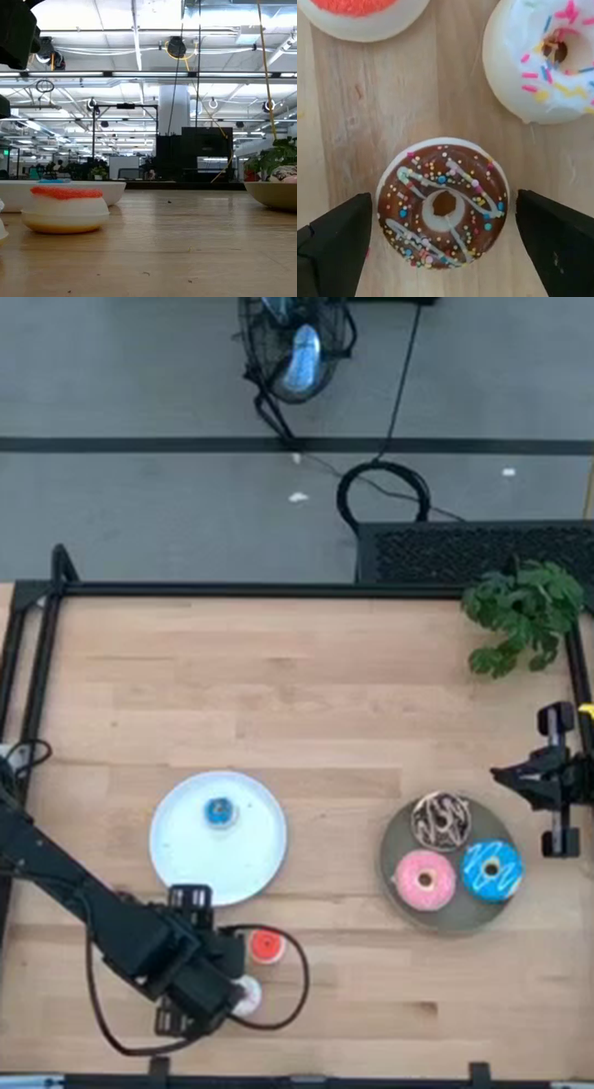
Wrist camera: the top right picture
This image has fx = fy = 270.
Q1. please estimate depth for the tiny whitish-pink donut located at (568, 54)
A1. Approximately 3.4 inches.

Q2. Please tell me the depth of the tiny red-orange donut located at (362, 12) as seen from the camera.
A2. Depth: 3.0 inches.

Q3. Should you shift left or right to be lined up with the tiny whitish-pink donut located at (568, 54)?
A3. Right for the tiny whitish-pink donut located at (568, 54).

